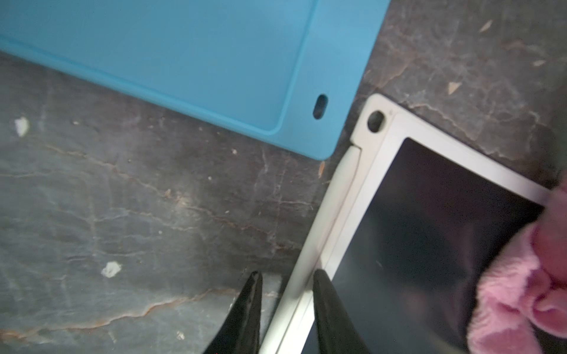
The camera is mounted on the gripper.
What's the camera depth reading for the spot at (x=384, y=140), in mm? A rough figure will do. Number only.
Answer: 82
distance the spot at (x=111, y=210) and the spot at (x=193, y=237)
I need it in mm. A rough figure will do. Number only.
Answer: 32
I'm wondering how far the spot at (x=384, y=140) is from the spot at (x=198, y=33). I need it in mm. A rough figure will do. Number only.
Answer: 78
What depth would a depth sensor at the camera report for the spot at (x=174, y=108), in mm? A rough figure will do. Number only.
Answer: 70
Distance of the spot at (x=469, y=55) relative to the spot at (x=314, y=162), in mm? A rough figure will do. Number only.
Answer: 73
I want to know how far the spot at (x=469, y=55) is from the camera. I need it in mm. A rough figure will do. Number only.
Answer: 79
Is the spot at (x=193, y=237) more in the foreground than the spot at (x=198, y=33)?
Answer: Nope
